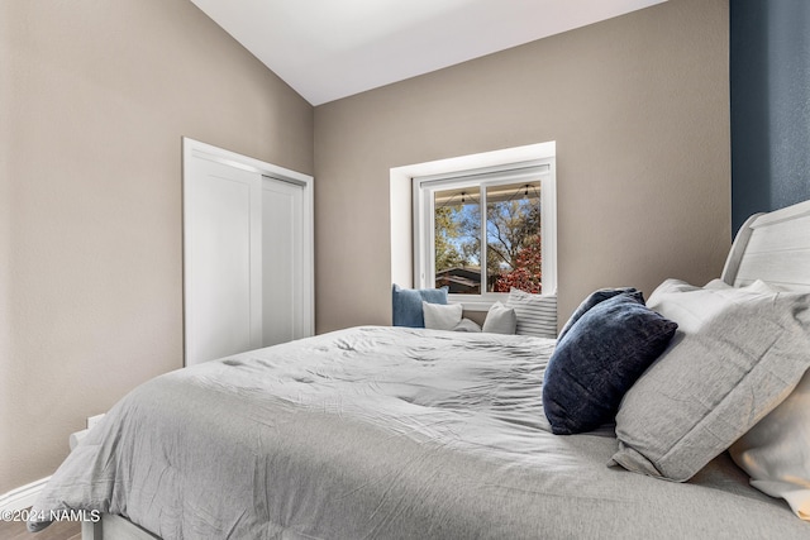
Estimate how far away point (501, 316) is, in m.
2.963
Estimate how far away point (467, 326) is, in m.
3.242
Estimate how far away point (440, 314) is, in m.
3.266
